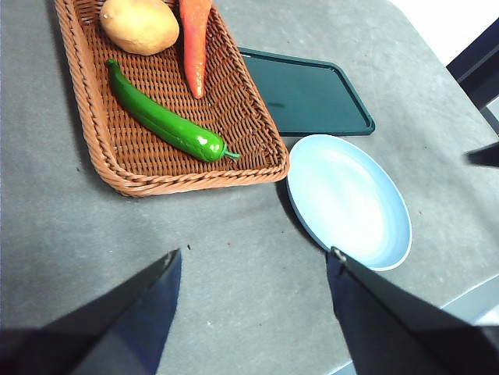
The TCP must translate sideways to align with the wicker basket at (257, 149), by 0.1 in right.
In tool coordinates, the vertical delta from the gripper's pointing axis to the pepper is 0.4 in up.
Compared with the jaws, the pepper is off to the left.
Only counting the approach direction, the pepper is forward of the fingertip plane by 9.3 in.
